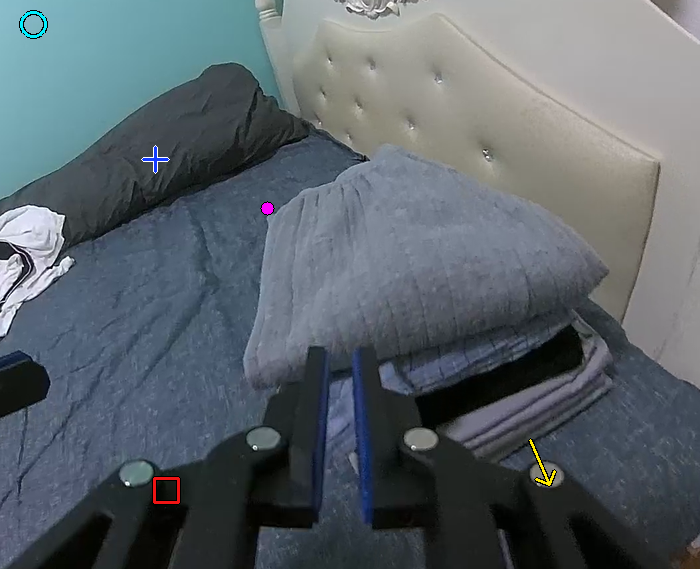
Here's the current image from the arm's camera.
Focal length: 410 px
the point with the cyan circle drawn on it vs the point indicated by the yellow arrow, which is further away the point with the cyan circle drawn on it
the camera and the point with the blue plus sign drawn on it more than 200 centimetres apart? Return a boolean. false
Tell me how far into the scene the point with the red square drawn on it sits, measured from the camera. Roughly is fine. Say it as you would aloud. seven centimetres
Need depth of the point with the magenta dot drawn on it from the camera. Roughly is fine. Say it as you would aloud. ninety centimetres
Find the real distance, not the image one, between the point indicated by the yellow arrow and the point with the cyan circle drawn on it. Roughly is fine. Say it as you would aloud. one hundred fifty-four centimetres
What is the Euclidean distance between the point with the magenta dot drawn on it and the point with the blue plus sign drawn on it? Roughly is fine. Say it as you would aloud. thirty-eight centimetres
